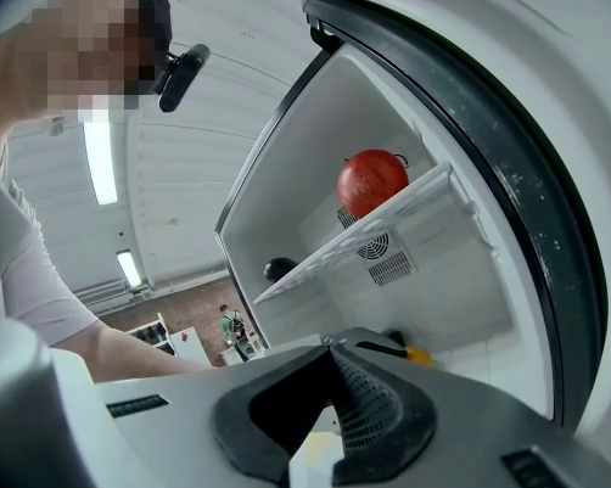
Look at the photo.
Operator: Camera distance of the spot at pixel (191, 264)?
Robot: 383.7 centimetres
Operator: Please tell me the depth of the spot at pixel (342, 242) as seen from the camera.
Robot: 19.0 centimetres
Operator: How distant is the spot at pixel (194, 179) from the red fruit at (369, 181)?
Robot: 251.7 centimetres
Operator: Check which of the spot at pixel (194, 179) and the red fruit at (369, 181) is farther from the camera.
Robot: the spot at pixel (194, 179)
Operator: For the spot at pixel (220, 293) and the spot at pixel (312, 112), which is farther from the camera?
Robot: the spot at pixel (220, 293)
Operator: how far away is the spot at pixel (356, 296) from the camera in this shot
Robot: 40.1 centimetres
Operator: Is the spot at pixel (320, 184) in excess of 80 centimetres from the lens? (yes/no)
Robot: no
